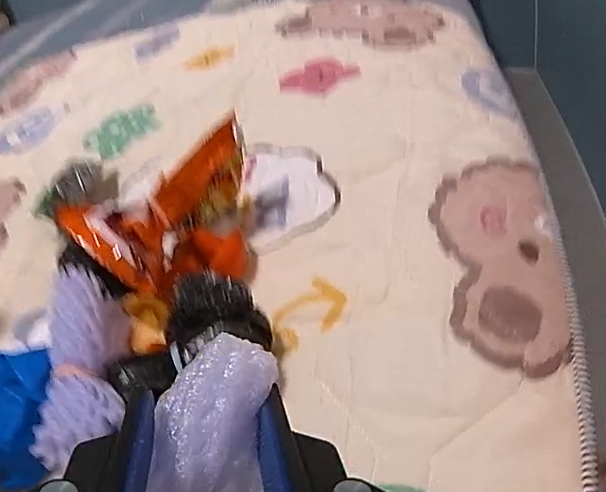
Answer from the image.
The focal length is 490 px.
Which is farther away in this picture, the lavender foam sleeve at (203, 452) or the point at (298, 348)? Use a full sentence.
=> Of the lavender foam sleeve at (203, 452) and the point at (298, 348), the one farther from the camera is the point at (298, 348).
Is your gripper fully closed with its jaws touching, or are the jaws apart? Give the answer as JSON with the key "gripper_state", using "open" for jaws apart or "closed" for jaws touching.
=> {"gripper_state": "open"}
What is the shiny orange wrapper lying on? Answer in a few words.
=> On the patterned quilted mat.
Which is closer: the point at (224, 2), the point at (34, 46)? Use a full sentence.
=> Weighing the point at (224, 2) against the point at (34, 46) for camera distance, the nearer is the point at (224, 2).
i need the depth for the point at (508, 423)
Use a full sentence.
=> From the viewpoint of this photo, the point at (508, 423) is 21.3 centimetres away.
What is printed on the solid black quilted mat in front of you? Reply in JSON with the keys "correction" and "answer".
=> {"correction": "The quilted mat is cream, not solid black.", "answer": "It has brown bear-like faces and colourful shapes printed on it."}
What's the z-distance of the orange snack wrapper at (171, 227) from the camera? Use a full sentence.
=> The distance between the lens and the orange snack wrapper at (171, 227) is 31.0 centimetres.
